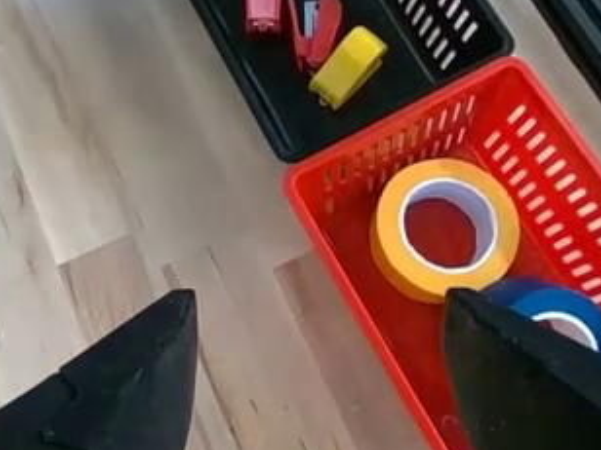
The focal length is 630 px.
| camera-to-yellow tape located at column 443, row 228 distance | 30.0 cm. |
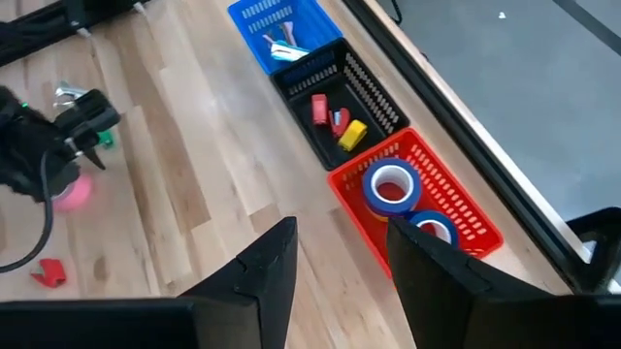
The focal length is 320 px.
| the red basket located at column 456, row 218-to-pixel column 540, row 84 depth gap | 100.3 cm. |
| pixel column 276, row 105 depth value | 45.8 cm. |
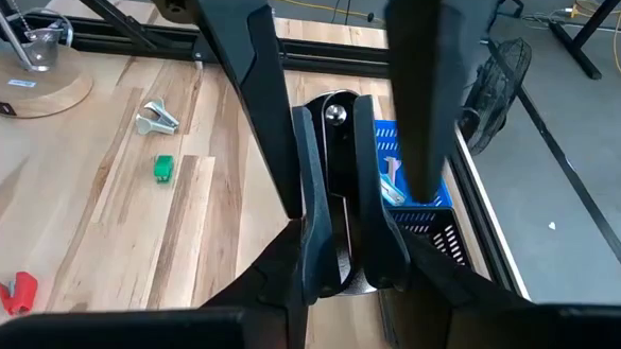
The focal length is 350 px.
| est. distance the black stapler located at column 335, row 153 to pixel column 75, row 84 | 56.6 cm. |
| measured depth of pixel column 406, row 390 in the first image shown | 22.8 cm. |
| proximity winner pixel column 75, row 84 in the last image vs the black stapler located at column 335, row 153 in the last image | The black stapler located at column 335, row 153 in the last image. |
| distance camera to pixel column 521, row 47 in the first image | 32.9 cm. |
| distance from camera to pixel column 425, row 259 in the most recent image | 7.6 cm. |
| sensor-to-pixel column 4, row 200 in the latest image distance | 41.3 cm. |
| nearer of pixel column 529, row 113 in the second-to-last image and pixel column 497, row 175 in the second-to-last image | Pixel column 497, row 175 in the second-to-last image. |
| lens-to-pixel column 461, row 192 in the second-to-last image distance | 31.9 cm. |
